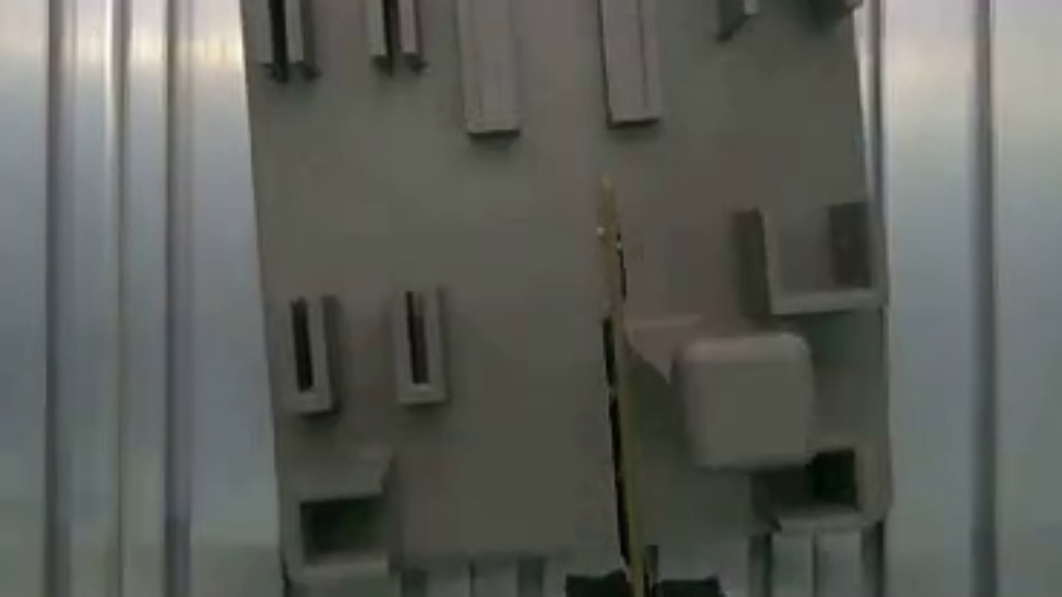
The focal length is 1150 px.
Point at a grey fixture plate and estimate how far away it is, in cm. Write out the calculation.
Position in the image: (454, 76)
Edges: (260, 256), (867, 207)
Size in the image = sqrt((867 - 260)^2 + (256 - 207)^2) = 609 px
True size ≈ 20.0 cm
Distance = focal length * true size / size in the image = 1150 * 20.0 / 609 = 37.8 cm
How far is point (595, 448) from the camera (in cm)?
38.6
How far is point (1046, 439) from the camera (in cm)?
40.1
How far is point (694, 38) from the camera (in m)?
0.390
